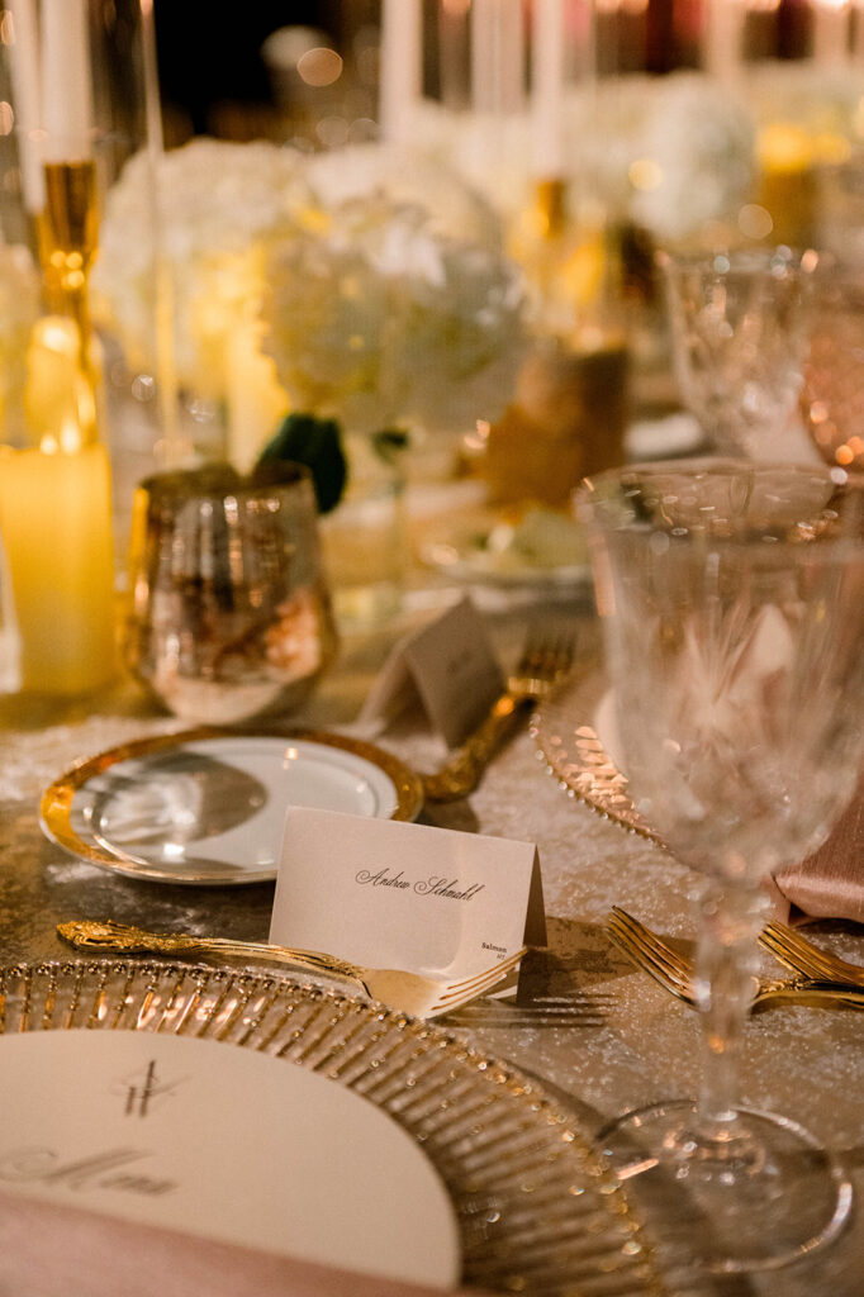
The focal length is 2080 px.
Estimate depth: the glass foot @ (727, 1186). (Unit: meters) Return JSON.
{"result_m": 0.637}
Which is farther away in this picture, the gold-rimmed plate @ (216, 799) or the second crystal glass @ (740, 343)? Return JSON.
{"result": "second crystal glass"}
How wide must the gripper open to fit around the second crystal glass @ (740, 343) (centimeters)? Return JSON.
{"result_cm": 7.3}
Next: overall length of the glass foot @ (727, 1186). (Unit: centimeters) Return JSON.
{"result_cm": 7.9}
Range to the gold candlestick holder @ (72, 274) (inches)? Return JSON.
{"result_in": 39.2}
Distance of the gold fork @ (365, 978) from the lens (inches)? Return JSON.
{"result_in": 28.7}
